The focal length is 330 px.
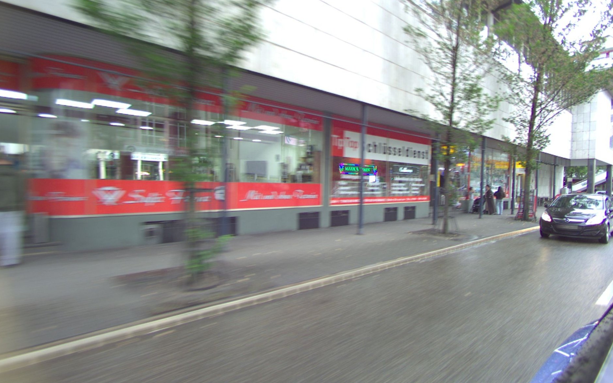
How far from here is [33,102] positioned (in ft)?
25.2

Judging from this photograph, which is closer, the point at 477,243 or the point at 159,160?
the point at 477,243

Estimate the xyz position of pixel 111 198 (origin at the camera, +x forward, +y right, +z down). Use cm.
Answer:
(671, -403, 14)

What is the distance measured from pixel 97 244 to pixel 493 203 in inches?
701

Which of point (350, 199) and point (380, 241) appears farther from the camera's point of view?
point (350, 199)

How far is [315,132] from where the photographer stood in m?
10.9

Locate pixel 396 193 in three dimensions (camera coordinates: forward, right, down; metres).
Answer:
(14.39, 3.99, 0.08)

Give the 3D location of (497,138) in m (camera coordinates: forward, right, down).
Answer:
(16.09, 9.41, -2.53)

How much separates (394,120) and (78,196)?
1017cm

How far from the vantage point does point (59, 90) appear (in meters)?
6.59

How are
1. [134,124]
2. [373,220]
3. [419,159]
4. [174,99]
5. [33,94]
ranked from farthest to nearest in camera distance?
1. [419,159]
2. [373,220]
3. [134,124]
4. [33,94]
5. [174,99]

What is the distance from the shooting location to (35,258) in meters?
5.60

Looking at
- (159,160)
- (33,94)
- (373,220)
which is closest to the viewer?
(33,94)

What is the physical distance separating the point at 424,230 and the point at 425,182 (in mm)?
7405

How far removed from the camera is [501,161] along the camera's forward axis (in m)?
20.6

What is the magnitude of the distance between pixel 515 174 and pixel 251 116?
821 inches

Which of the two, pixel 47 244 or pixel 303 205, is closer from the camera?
pixel 47 244

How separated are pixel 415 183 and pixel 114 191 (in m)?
11.6

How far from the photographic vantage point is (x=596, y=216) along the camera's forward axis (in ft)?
32.2

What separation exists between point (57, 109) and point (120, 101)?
7.17 ft

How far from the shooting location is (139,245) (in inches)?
276

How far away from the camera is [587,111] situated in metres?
25.8

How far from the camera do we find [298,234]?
9038mm
